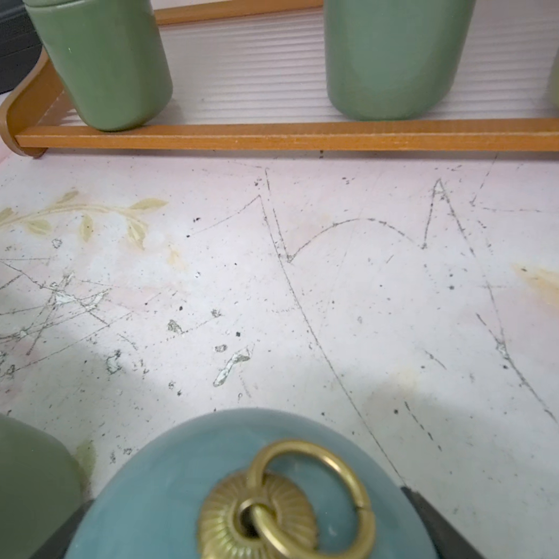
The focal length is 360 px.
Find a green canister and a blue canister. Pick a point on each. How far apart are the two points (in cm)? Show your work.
Green canister: at (98, 36), depth ≈ 21.5 cm
Blue canister: at (212, 547), depth ≈ 5.9 cm
Gap in the image plane ≈ 20.8 cm
Depth gap = 21.5 - 5.9 = 15.6 cm
Total distance = √(gap in the image plane² + depth gap²) = √(20.8² + 15.6²) = 26.0 cm
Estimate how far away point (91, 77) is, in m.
0.23
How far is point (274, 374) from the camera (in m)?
0.17
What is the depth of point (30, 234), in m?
0.27
